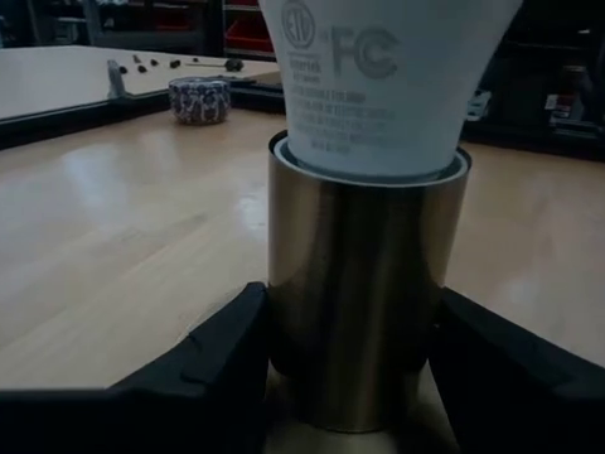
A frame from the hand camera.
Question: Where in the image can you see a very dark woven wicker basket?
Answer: No very dark woven wicker basket in this image

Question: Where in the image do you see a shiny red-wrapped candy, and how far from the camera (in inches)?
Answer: Not in frame

